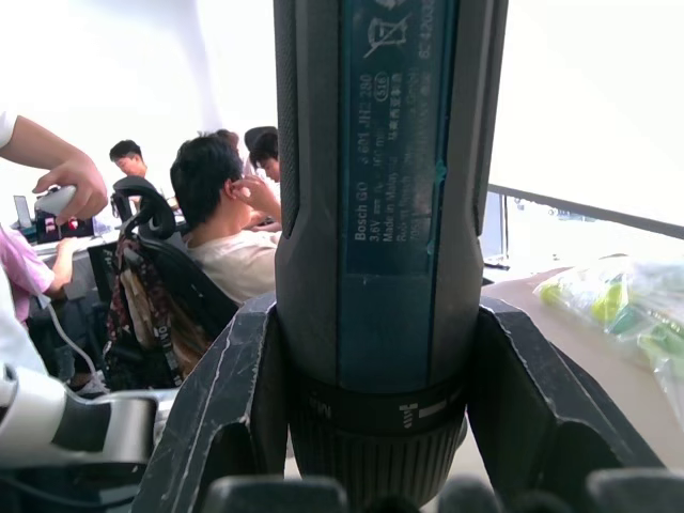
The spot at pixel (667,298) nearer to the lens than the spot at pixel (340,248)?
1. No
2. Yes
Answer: 1. No
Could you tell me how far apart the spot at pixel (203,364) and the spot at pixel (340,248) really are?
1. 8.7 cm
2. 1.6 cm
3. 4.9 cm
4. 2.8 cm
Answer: 4. 2.8 cm
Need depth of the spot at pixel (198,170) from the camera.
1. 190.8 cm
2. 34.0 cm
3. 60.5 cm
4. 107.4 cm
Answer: 4. 107.4 cm
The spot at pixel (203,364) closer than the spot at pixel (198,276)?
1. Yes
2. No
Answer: 1. Yes
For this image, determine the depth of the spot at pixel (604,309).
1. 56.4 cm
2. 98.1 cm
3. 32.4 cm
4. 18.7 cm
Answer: 1. 56.4 cm
